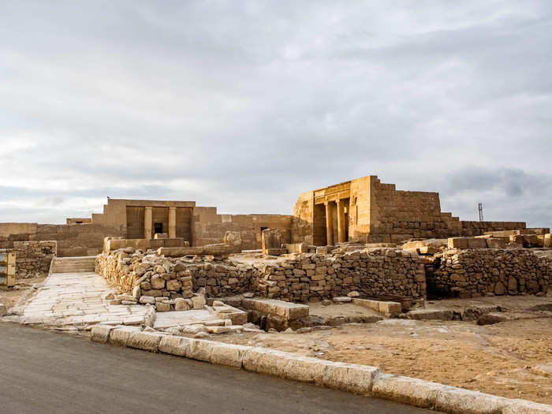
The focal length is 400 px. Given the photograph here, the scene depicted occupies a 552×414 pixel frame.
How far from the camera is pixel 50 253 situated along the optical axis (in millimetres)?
17094

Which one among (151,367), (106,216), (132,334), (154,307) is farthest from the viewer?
(106,216)

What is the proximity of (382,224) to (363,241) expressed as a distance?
115 cm

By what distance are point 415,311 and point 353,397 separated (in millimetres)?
6158

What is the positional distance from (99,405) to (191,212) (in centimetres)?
1802

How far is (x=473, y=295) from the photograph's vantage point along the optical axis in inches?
466

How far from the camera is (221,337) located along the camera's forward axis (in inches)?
233

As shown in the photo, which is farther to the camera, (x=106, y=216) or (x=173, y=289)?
(x=106, y=216)

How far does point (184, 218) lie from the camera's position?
21312mm

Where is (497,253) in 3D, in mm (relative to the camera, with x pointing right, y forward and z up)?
(6916, 12516, -1455)

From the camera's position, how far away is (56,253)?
1725 cm

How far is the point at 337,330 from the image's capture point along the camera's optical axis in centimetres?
746

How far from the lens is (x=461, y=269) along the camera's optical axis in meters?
11.9

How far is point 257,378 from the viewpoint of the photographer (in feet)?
13.6

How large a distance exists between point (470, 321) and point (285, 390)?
7170mm

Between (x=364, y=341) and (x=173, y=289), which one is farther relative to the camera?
(x=173, y=289)

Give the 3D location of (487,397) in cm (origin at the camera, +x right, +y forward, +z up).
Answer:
(174, 330, -157)

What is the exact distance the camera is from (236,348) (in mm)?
4699

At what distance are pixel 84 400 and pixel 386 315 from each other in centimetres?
676

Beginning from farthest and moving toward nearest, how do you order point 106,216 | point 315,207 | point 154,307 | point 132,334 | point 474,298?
point 315,207 → point 106,216 → point 474,298 → point 154,307 → point 132,334

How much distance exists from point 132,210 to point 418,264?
14304 millimetres

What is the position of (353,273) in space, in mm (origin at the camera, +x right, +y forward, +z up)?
(2150, 11078, -1833)

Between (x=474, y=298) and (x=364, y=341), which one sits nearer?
(x=364, y=341)
